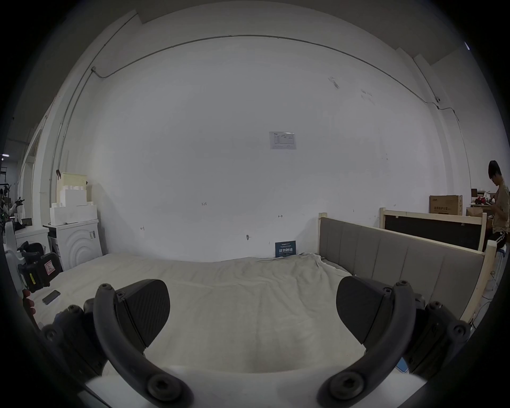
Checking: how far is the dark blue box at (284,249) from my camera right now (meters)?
roughly 1.215 m

